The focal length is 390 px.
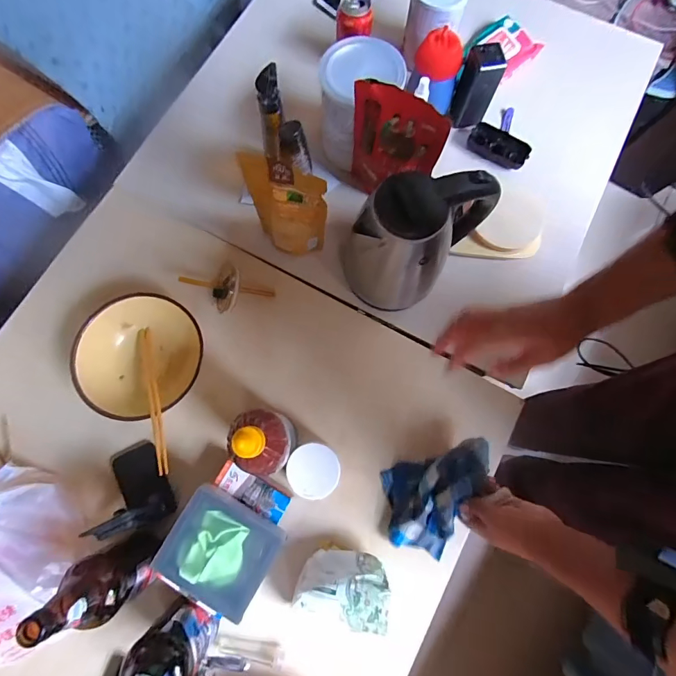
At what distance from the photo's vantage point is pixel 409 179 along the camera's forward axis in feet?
1.590

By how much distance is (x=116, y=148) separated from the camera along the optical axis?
40.76 inches

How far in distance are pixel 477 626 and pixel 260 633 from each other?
815 mm

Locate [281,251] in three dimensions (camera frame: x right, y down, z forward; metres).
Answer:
(-0.097, -0.147, 0.670)

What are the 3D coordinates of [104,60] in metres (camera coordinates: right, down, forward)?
(-0.550, -0.653, 0.925)

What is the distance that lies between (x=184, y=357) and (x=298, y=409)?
19.4 centimetres

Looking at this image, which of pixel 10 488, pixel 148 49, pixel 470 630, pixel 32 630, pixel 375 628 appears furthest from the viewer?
pixel 470 630

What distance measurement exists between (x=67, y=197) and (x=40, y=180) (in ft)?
0.222

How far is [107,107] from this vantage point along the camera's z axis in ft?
3.191

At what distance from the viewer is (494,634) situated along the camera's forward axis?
1045 mm

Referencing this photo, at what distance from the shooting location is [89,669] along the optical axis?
1.801ft

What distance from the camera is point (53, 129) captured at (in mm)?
898

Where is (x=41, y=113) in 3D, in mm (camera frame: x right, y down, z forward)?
(-658, -498, 871)

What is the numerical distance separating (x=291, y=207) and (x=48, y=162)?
28.46 inches

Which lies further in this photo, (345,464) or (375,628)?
(345,464)

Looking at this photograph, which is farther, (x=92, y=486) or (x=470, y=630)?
(x=470, y=630)

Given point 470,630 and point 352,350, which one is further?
point 470,630

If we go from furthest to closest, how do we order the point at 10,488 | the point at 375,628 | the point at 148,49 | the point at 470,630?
the point at 470,630
the point at 148,49
the point at 10,488
the point at 375,628

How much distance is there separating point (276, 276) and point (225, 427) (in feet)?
0.841

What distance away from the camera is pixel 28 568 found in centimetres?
51.5

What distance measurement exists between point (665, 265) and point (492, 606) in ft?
3.580

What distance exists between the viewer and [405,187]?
489 millimetres

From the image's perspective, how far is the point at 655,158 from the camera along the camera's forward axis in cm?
123.2
